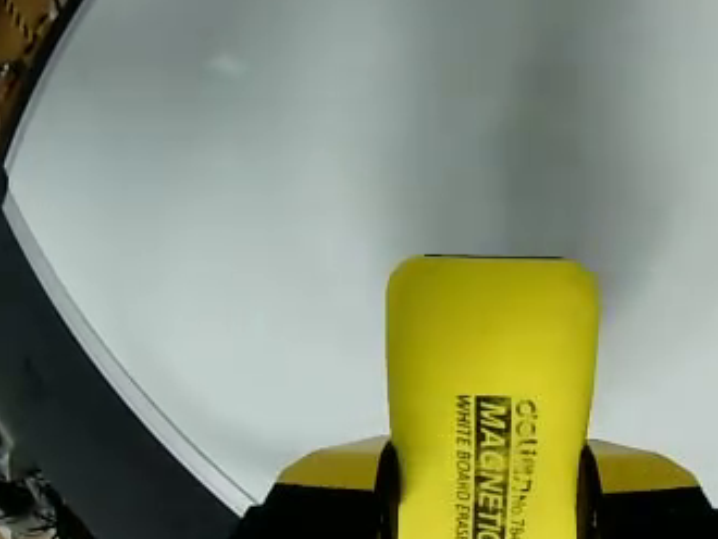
The spot at pixel (153,509) appears at a camera distance of 24 centimetres.
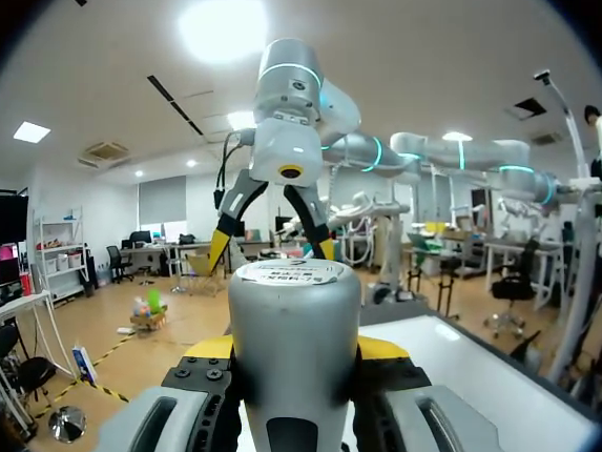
The spot at pixel (250,224) appears at a camera distance of 514 centimetres.
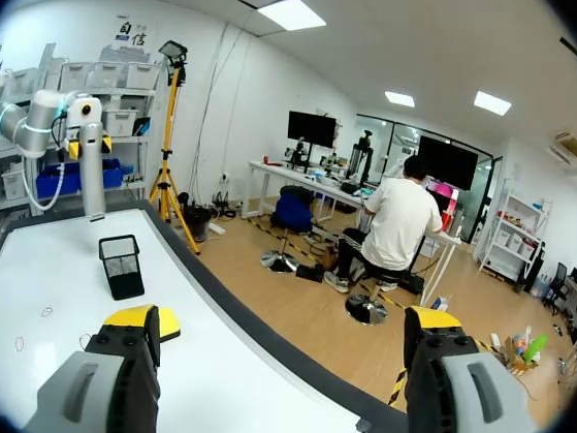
The spot at pixel (250,64) appears at a camera distance of 256 centimetres.
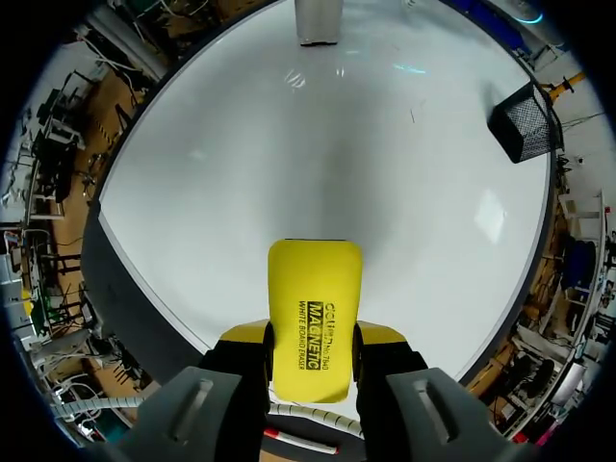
The spot at pixel (226,92) appears at a camera distance of 17 centimetres.
